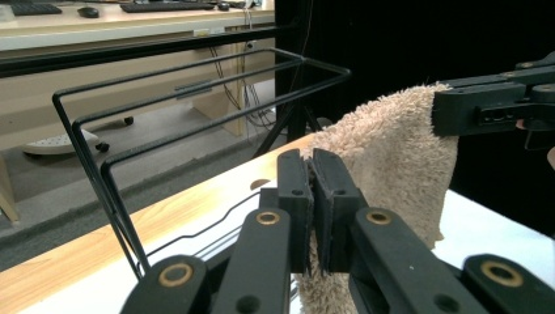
- which is nearer, the point at (13, 250) or the towel @ (393, 157)
Reply in plain English.
- The towel @ (393, 157) is in front.
- Please give distance of the point at (13, 250) from the towel @ (393, 157). Measure in feet. Reply in plain English.
- Straight line: 4.8 feet.
- What distance separates the point at (193, 71) from the camera? Measure in feet. Reply in plain English.
- I'd say 4.8 feet.
- Let me know the depth of the point at (465, 174). Measure in feet. Reply in plain English.
- That's 3.9 feet.
- At what distance from the camera does the point at (211, 140) appear? Measure in feet. Reply in plain English.
- 5.9 feet from the camera.
- Say the depth of the point at (134, 164). Measure in feet. Reply in plain English.
- Approximately 5.1 feet.
- What's the distance from my viewpoint to the point at (109, 245)? Measure in feet. Reply in plain English.
- It's about 1.4 feet away.
